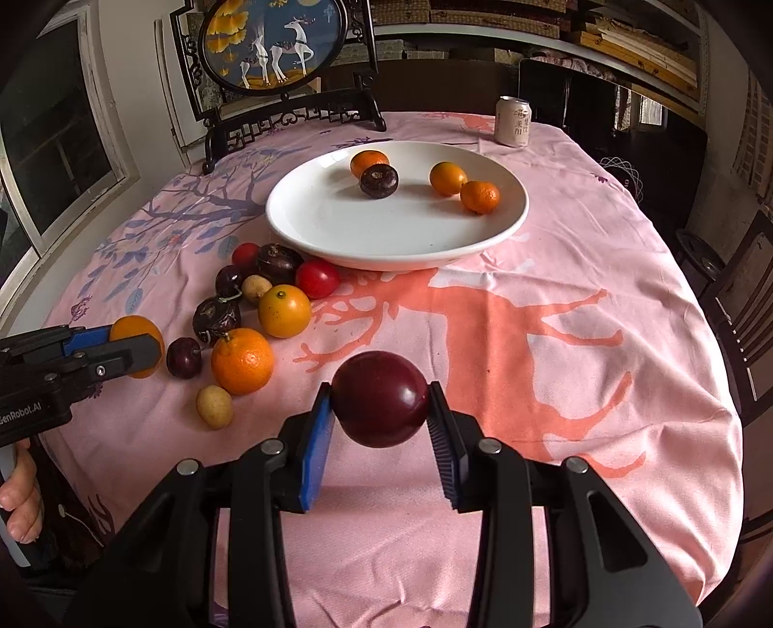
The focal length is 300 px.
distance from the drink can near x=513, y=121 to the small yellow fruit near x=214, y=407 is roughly 0.558 meters
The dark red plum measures 0.037 meters across.
